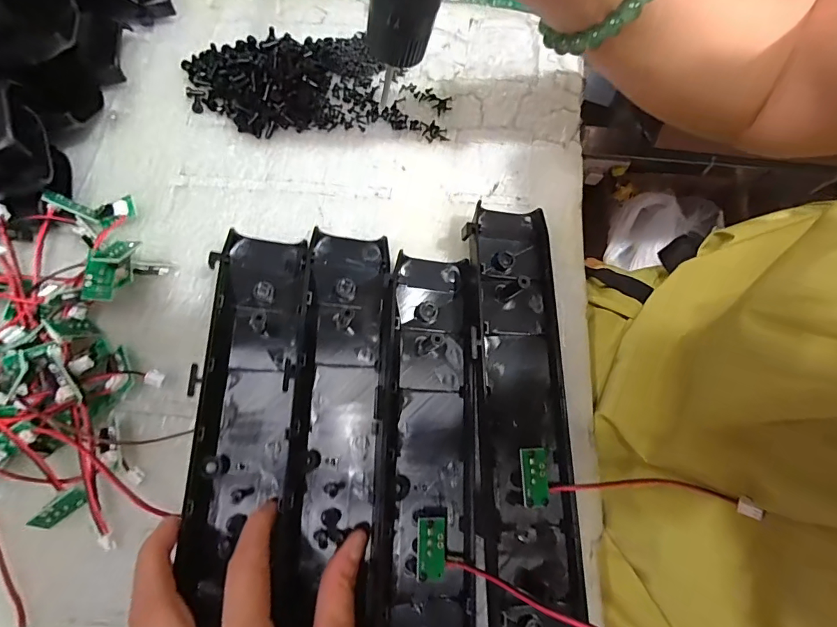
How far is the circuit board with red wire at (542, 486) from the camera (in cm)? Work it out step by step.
Opposite edges: (523, 496), (765, 511)
Actual size ~ 12.9 cm
Size in the image = sqrt((765 - 523)**2 + (511 - 496)**2) = 242 px
Focal length ~ 420 px
Depth = focal length * actual size / size in the image = 420 * 12.9 / 242 = 22.4 cm
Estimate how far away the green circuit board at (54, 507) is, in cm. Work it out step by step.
Opposite edges: (28, 526), (83, 487)
Actual size ~ 3.6 cm
Size in the image = sqrt((83 - 28)**2 + (526 - 487)**2) = 67 px
Depth = focal length * actual size / size in the image = 420 * 3.6 / 67 = 22.6 cm
